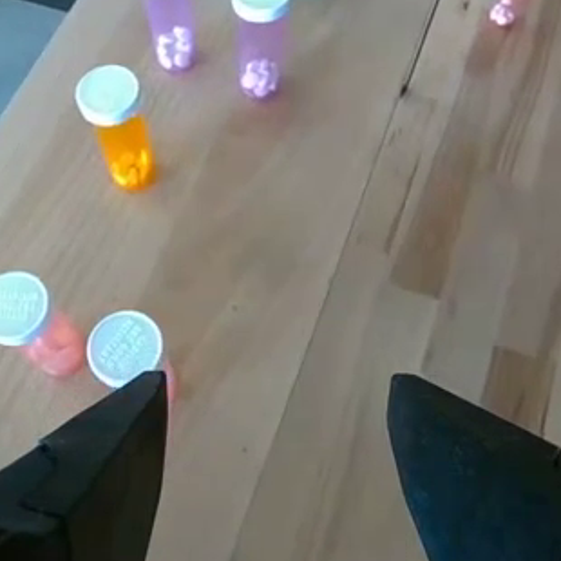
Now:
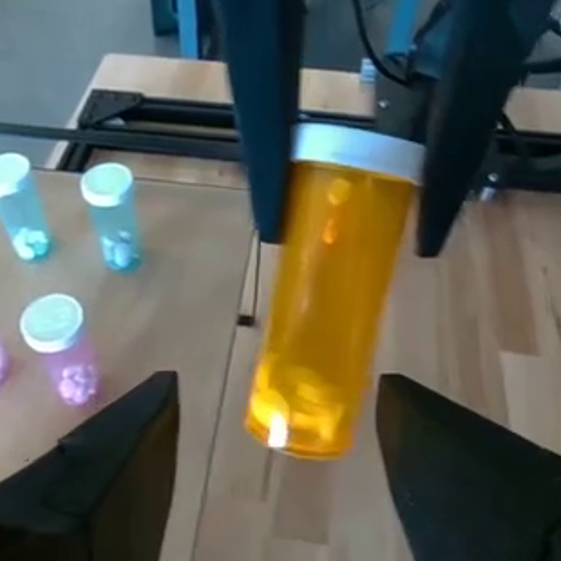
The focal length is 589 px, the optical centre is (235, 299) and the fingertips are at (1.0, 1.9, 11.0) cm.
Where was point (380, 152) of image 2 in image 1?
out of view
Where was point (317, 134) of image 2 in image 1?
out of view
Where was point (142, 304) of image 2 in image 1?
[321, 24]
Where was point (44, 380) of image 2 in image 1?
[228, 71]
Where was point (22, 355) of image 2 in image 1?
[209, 45]
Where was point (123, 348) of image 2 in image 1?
[302, 56]
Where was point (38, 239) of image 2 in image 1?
out of view
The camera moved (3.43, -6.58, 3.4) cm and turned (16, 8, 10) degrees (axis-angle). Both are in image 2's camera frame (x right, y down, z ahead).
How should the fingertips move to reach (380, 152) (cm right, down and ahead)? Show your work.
Match in image 1: out of view, so can't triangulate
Depth by eye ≈ 10.9 cm
Right of the camera = (x - centre x) · depth / focal length = (380 - 235) · 10.9 / 589 = 2.7 cm
Down from the camera = (y - centre y) · depth / focal length = (152 - 299) · 10.9 / 589 = -2.7 cm
From the fingertips = (right, down, depth) - fingertips = (2.7, -2.7, 10.9) - (1.0, 1.9, 11.0) = (1.7, -4.6, -0.1) cm
Between the fingers? no
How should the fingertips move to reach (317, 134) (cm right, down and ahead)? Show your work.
Match in image 1: out of view, so can't triangulate
Depth by eye ≈ 11.2 cm
Right of the camera = (x - centre x) · depth / focal length = (317 - 235) · 11.2 / 589 = 1.6 cm
Down from the camera = (y - centre y) · depth / focal length = (134 - 299) · 11.2 / 589 = -3.1 cm
From the fingertips = (right, down, depth) - fingertips = (1.6, -3.1, 11.2) - (1.0, 1.9, 11.0) = (0.6, -5.0, 0.2) cm
Between the fingers? no
